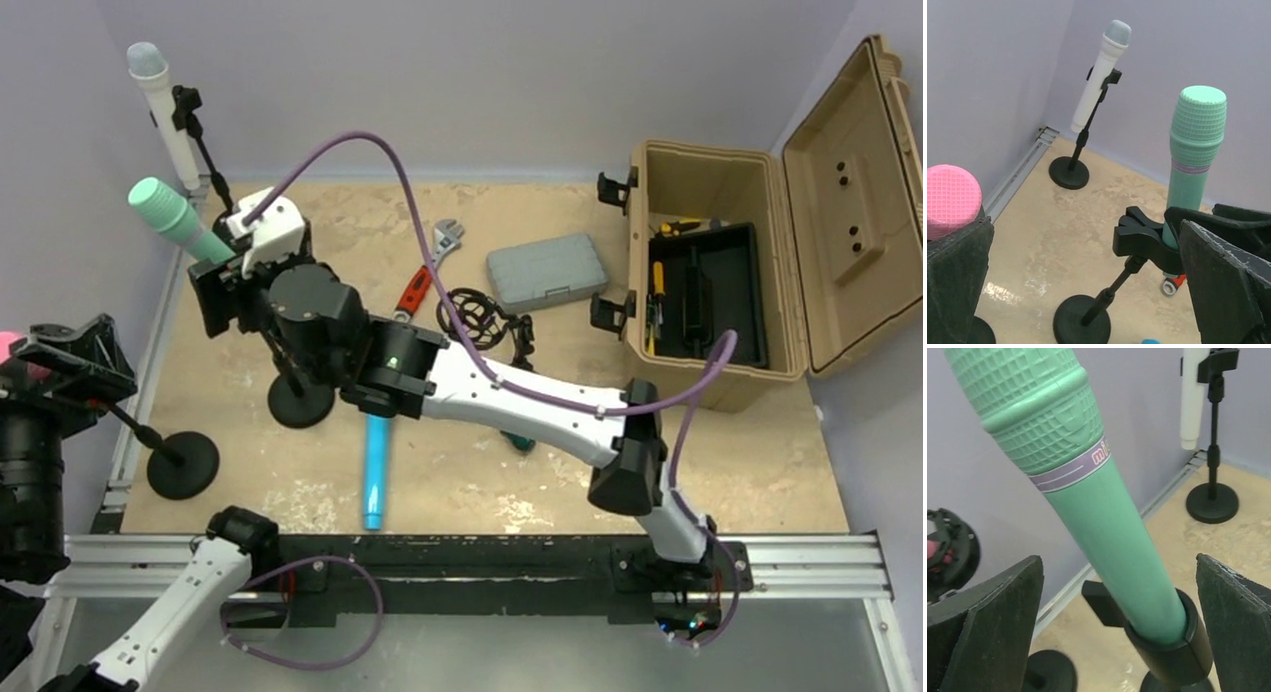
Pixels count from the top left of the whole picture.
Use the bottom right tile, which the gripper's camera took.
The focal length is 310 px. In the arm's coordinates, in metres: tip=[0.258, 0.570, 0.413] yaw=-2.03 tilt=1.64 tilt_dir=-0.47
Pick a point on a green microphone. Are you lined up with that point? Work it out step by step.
Green microphone: at (1097, 513)
Spot straight below the gripper: (1122, 597)
Gap right in the image ≈ -0.002 m
Gap up in the image ≈ 0.013 m
Image right, in the arm's axes = (cos(yaw), sin(yaw)) = (cos(-2.03), sin(-2.03)) = (-0.443, -0.896)
Image up, in the arm's axes = (-sin(yaw), cos(yaw)) = (0.896, -0.443)
Move = gap right × image right + gap up × image up = -0.002 × (-0.443, -0.896) + 0.013 × (0.896, -0.443) = (0.013, -0.004) m
Goal = tip + move = (0.258, 0.570) + (0.013, -0.004) = (0.271, 0.566) m
Length of the move = √(0.013² + (-0.004)²) = 0.014 m
Lined up (within 0.02 m)? 0.014 < 0.02, so yes
